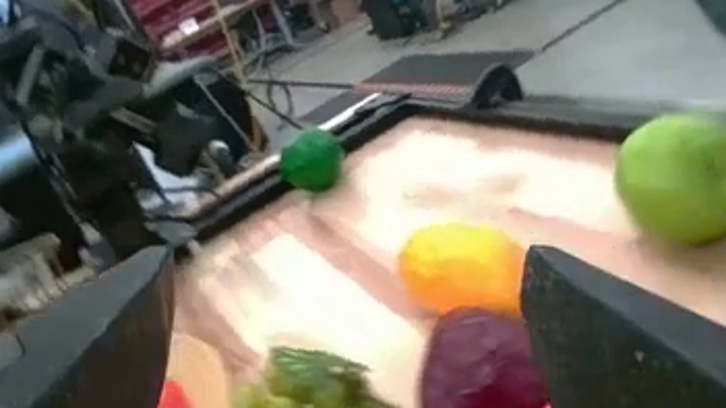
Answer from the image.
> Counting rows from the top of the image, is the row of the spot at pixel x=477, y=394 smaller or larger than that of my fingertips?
larger
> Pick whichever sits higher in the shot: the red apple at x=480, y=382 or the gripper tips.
the gripper tips
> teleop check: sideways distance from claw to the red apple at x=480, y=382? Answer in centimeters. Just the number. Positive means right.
+7.0
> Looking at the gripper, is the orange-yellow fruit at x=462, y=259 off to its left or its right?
right
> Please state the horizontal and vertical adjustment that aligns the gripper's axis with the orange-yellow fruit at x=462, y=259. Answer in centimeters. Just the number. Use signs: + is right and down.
(+9.0, +13.4)
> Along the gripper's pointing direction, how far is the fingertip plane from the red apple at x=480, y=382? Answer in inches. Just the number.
5.3
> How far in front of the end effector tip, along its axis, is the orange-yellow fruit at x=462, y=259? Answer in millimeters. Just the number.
250
